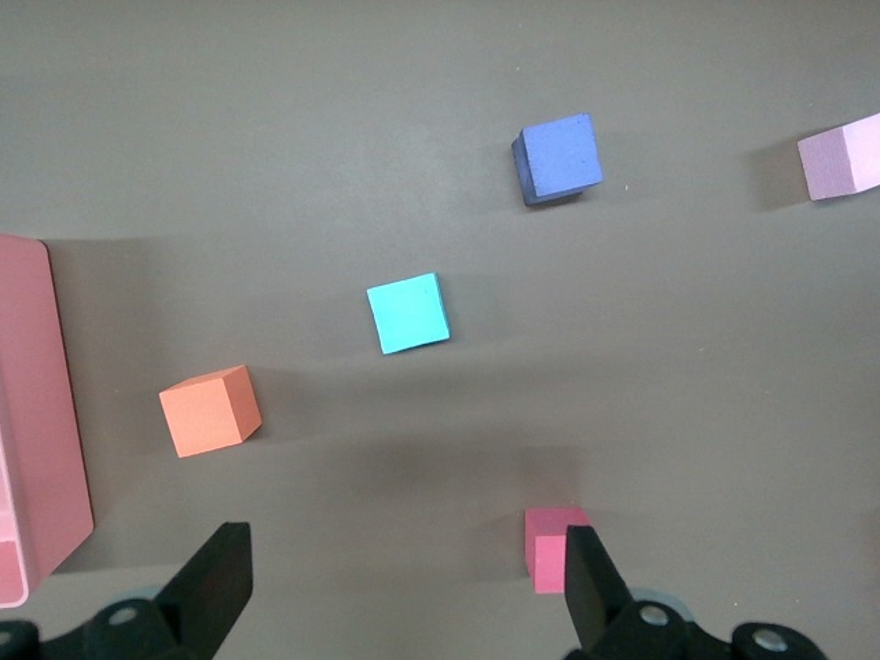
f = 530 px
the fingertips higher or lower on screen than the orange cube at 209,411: lower
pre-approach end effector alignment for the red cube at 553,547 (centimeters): right by 11.2, then down by 16.6
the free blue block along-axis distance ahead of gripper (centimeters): 30.8
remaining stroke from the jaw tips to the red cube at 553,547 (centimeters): 32.3
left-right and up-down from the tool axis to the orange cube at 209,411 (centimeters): left by 19.9, then down by 3.2
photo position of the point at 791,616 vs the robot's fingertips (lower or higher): lower
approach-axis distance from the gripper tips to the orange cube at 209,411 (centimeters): 30.5
